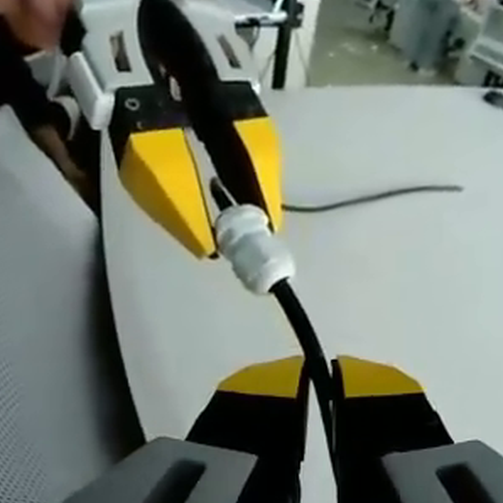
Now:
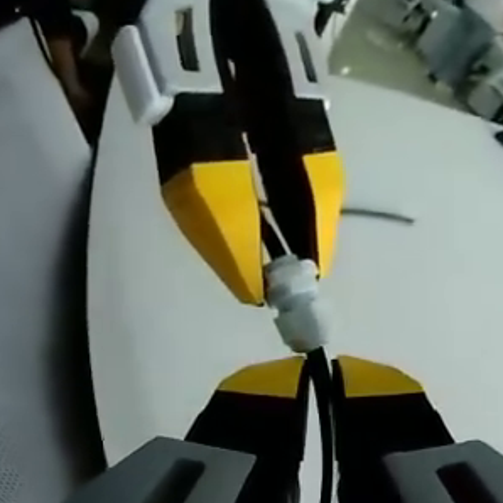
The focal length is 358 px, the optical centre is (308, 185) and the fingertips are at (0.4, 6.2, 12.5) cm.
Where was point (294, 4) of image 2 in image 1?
[213, 15]
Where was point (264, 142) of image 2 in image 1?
[200, 120]
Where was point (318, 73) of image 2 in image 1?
[242, 62]
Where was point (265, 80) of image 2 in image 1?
[194, 73]
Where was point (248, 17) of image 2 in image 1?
[172, 30]
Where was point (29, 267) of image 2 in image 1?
[60, 328]
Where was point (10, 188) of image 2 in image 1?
[27, 261]
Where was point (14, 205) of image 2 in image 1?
[33, 275]
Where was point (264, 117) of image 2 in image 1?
[196, 100]
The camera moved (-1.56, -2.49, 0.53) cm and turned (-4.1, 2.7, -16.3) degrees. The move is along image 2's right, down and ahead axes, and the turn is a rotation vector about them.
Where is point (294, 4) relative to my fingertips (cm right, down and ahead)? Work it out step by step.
In image 1: (213, 15)
Lens distortion: too large to triangulate
Depth ≈ 14.0 cm
Right of the camera ≈ -0.6 cm
Down from the camera ≈ -7.8 cm
Offset = (right, down, depth) - fingertips = (-0.6, -7.8, 14.0) - (0.4, 6.2, 12.5) = (-1.0, -14.0, 1.5) cm
Between the fingers? no
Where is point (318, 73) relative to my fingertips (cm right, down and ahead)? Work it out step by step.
In image 1: (242, 62)
Lens distortion: small
Corrected for the turn = (242, 62) rotated by (4.1, -2.7, 16.3) degrees = (265, 15)
Disparity in y = 15 - 73 = -58 px
Pixels from centre = 15 - 185 = -170 px
Depth = (focal length * move down - pixels from centre * move ahead) / disparity = (358 * (-2.49) - (-170) * 0.53) / (-58) = (-891.42 - (-90.1)) / (-58) = -801.32 / (-58) = 13.8 cm
Right of the camera ≈ 0.4 cm
Down from the camera ≈ -4.5 cm
Offset = (right, down, depth) - fingertips = (0.4, -4.5, 13.8) - (0.4, 6.2, 12.5) = (0.0, -10.7, 1.3) cm
Between the fingers? no
